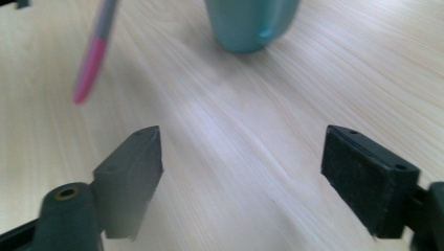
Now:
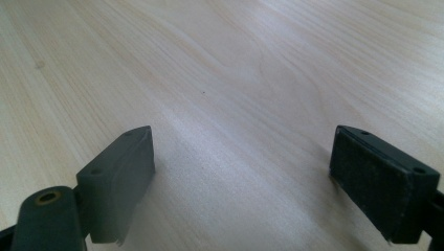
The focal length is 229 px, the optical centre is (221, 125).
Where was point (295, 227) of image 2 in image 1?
out of view
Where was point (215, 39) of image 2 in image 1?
[283, 148]
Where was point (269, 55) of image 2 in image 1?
hidden
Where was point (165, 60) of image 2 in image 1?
[243, 163]
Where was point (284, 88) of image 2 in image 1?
[339, 206]
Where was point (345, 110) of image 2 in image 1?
hidden
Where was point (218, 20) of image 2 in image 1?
[286, 128]
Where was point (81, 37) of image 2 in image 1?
[179, 132]
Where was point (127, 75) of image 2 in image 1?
[213, 174]
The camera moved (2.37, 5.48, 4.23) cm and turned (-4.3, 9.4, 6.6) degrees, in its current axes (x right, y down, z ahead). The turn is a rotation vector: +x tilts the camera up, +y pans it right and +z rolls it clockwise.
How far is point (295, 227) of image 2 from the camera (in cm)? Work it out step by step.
Same point in image 1: out of view, so can't triangulate
Estimated depth ~ 9.1 cm
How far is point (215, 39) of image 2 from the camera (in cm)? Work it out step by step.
Same point in image 1: (283, 148)
Lens distortion: small
Without the rotation = (283, 148) rotated by (4.3, -9.4, -6.6) degrees = (245, 125)
Disparity in y = 125 - 39 = 86 px
Pixels from centre = 125 - 125 = 0 px
Depth = (focal length * move down - pixels from centre * move ahead) / disparity = (229 * 5.48 - 0 * 4.23) / 86 = (1254.92 - 0) / 86 = 1254.92 / 86 = 14.6 cm
